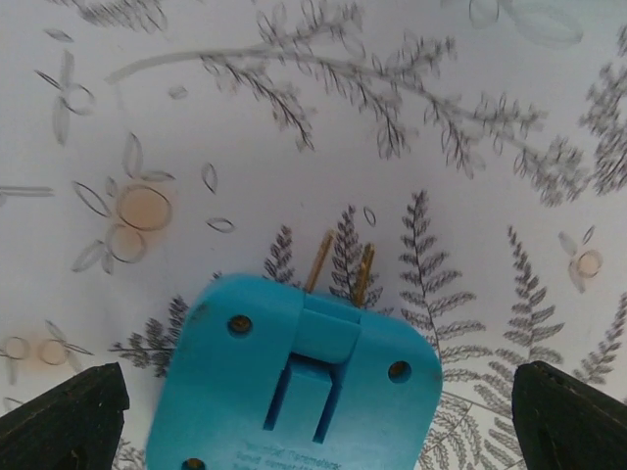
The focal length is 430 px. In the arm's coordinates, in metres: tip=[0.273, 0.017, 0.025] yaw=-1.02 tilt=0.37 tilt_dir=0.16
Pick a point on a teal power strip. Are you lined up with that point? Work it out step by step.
Teal power strip: at (302, 391)
Going straight down, the gripper lands at: (313, 378)
Gap right in the image ≈ -0.003 m
Gap up in the image ≈ -0.003 m
Image right, in the arm's axes = (cos(yaw), sin(yaw)) = (cos(-1.02), sin(-1.02)) = (0.523, -0.852)
Image up, in the arm's axes = (-sin(yaw), cos(yaw)) = (0.852, 0.523)
Move = gap right × image right + gap up × image up = -0.003 × (0.523, -0.852) + (-0.003) × (0.852, 0.523) = (-0.004, 0.001) m
New position = tip + move = (0.273, 0.017) + (-0.004, 0.001) = (0.269, 0.018) m
Length of the move = √((-0.004)² + 0.001²) = 0.004 m
Lined up (within 0.02 m)? 0.004 < 0.02, so yes
